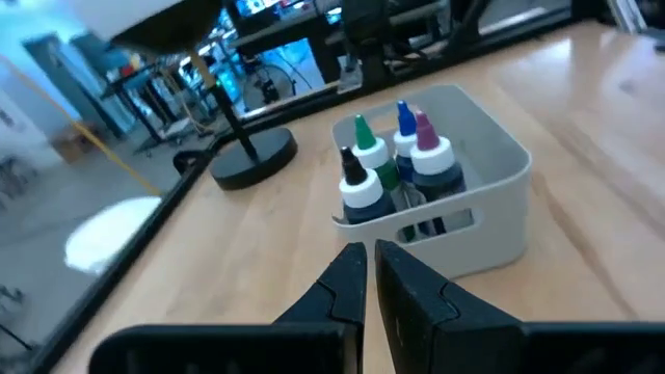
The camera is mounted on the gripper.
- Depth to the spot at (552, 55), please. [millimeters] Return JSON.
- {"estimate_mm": 525}
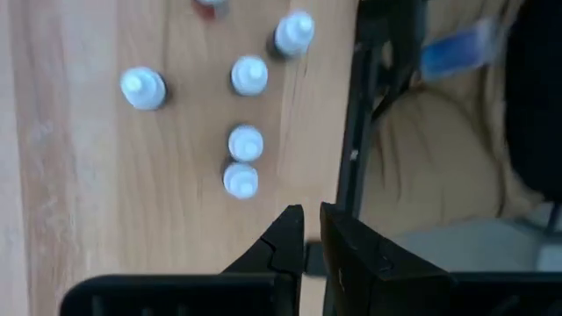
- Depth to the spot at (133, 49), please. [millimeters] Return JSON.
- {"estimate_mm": 147}
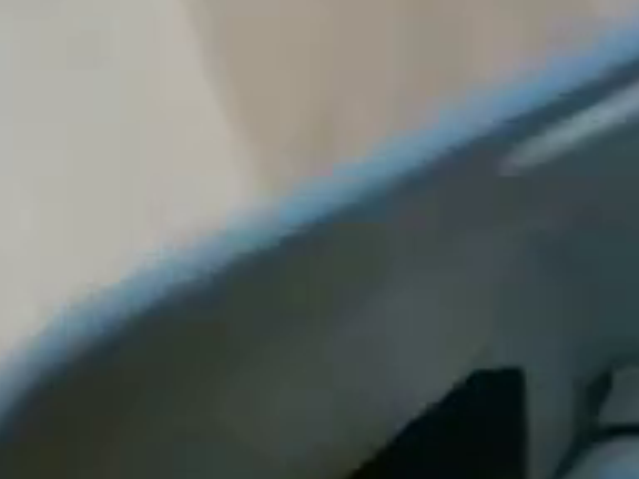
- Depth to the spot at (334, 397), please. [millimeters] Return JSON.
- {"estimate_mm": 141}
